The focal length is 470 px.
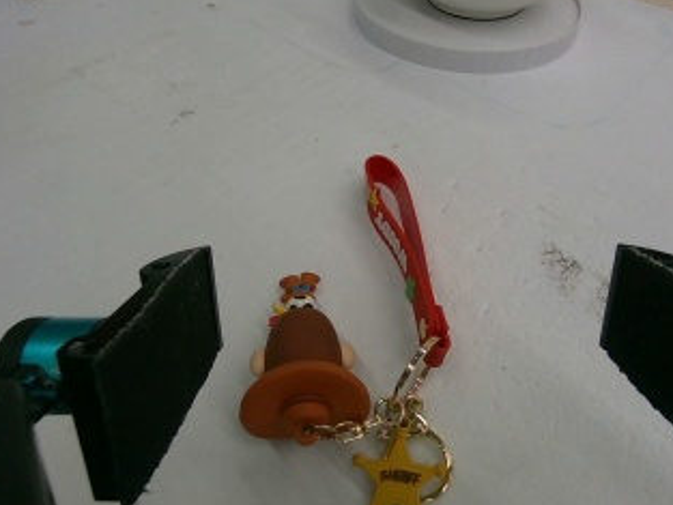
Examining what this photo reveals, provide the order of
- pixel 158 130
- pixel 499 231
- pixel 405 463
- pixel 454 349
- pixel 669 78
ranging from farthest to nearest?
pixel 669 78 → pixel 158 130 → pixel 499 231 → pixel 454 349 → pixel 405 463

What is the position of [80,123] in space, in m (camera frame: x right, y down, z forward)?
(-0.148, -0.075, 0.277)

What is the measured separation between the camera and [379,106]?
28.2 cm

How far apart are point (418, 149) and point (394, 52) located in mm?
100

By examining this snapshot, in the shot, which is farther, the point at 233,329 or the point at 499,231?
the point at 499,231

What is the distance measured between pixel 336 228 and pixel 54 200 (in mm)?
141

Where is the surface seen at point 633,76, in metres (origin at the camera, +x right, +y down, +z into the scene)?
(0.196, -0.117, 0.296)

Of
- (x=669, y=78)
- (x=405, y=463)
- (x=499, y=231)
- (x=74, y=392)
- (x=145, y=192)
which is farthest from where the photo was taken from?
(x=669, y=78)

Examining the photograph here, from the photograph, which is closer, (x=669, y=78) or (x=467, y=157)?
(x=467, y=157)

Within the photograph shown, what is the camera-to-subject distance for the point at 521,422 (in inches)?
6.35

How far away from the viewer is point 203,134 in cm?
26.7

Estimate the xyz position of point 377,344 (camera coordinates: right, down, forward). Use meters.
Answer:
(0.016, 0.036, 0.183)

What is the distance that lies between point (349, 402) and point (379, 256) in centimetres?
8.0

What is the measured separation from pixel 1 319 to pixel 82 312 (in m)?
0.03

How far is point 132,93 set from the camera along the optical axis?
0.29 metres

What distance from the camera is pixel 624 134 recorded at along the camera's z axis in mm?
259

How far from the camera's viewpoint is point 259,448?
160 millimetres

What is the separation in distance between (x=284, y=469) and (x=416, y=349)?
64mm

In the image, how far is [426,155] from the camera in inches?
9.92

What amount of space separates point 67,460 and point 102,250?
0.09m

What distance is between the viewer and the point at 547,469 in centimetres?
15.1

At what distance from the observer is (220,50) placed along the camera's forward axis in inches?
12.76

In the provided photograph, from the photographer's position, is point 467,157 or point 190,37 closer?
point 467,157
